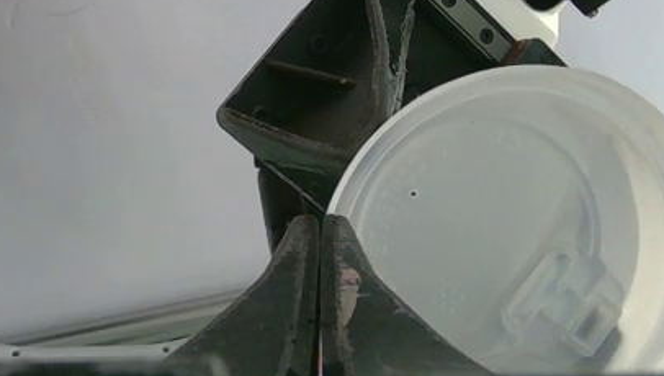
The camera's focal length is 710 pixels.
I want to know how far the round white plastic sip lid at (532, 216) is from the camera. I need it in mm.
166 mm.
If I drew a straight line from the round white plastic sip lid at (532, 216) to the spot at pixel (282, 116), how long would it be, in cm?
8.5 cm.
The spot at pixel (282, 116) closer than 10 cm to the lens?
No.
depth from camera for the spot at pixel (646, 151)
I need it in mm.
158 mm.
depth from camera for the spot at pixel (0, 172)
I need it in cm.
74.8 cm.
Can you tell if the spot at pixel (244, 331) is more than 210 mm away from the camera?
No.
